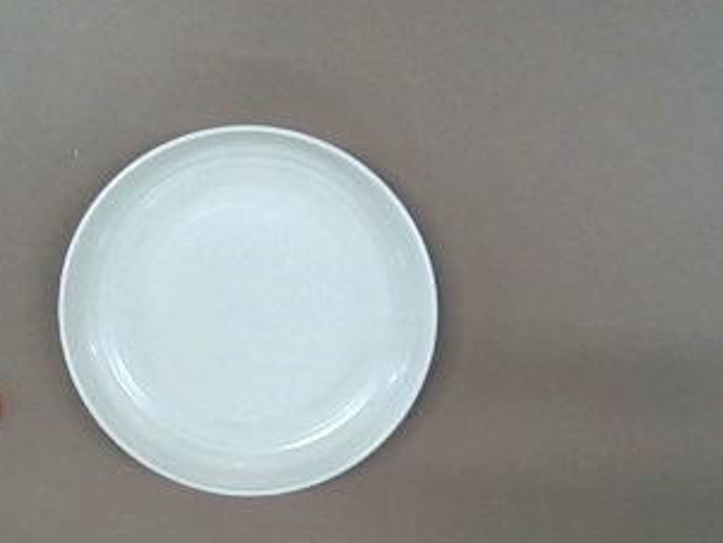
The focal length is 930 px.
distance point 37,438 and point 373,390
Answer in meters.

0.193 meters.

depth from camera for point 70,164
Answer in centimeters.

49.4 centimeters.

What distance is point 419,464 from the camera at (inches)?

20.8 inches.

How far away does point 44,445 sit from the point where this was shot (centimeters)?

51.6 centimeters.

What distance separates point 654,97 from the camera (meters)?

0.506 meters.

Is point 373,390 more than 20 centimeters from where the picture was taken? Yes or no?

Yes.

